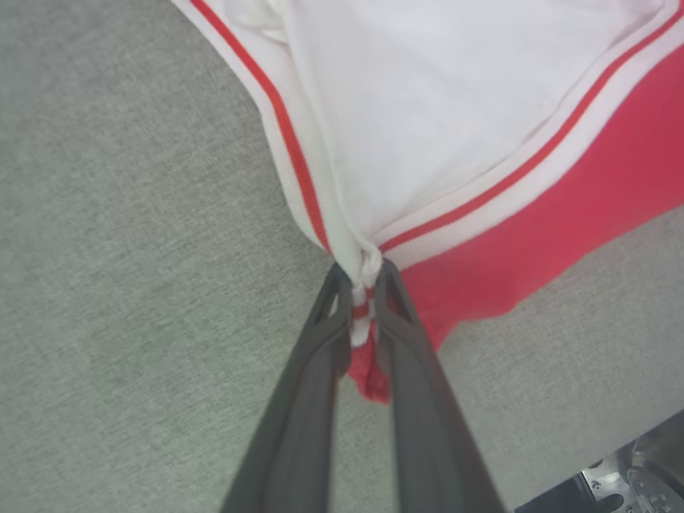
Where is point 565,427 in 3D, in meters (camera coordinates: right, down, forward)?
(0.108, 0.083, 0.158)

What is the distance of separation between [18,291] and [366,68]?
0.512 ft

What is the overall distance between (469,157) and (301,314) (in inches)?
3.50

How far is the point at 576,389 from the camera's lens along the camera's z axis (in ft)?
0.503

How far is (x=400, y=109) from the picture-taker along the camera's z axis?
12.4cm

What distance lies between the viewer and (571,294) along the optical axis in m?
0.142

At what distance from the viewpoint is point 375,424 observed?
15.1cm

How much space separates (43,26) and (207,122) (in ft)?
0.229

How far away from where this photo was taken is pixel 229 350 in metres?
0.142

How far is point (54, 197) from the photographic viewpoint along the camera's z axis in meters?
0.135

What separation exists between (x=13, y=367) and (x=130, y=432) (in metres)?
0.052

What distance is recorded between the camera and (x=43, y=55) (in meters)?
0.129

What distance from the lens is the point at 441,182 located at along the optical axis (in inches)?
5.05

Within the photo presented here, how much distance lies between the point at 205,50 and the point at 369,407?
0.152 metres

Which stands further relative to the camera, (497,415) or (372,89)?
(497,415)

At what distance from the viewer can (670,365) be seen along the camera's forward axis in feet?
0.502

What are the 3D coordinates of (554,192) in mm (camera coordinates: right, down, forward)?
(84, -25, 128)

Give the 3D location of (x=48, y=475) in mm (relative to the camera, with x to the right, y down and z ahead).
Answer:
(-123, 92, 152)

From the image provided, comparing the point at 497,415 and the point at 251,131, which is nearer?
the point at 251,131

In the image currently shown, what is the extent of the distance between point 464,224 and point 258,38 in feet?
0.331

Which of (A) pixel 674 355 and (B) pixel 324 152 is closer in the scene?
(B) pixel 324 152
